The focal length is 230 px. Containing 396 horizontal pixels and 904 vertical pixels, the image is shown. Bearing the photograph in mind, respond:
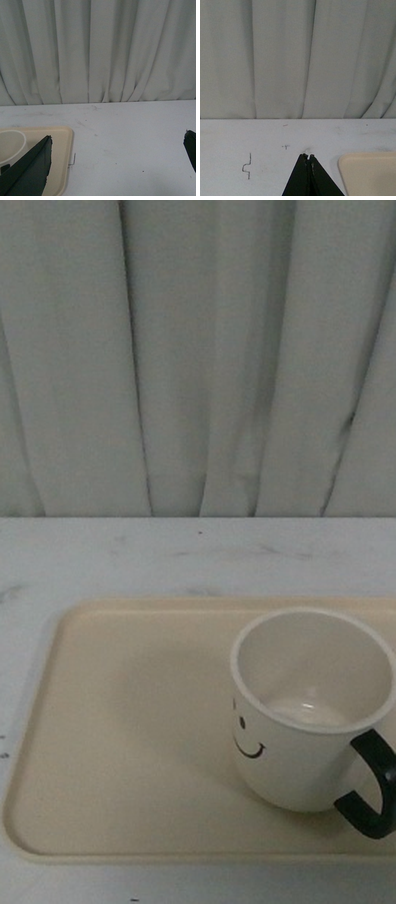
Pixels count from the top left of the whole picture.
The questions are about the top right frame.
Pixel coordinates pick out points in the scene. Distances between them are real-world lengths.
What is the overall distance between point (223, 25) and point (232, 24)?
16 mm

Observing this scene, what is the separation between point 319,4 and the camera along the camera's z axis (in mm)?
419

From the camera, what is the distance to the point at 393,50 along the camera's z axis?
498mm

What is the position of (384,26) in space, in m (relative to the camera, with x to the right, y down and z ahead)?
(0.175, -0.145, 0.476)

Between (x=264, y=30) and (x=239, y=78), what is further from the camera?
(x=239, y=78)

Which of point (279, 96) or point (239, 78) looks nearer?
point (239, 78)

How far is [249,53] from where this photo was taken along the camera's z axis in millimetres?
464

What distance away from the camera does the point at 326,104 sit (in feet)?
1.86

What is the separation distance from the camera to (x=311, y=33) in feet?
1.49

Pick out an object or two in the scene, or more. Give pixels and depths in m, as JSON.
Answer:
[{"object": "plate", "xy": [383, 190], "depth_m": 0.409}]

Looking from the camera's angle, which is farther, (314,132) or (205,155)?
(314,132)

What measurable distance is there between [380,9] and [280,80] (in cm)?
24.4

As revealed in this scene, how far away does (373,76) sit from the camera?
21.27 inches

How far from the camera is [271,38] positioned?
1.456 feet

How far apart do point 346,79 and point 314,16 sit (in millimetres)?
164

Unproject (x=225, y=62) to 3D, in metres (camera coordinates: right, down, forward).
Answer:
(-0.151, -0.074, 0.465)

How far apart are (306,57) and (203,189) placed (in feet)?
1.06

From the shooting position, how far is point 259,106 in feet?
1.79
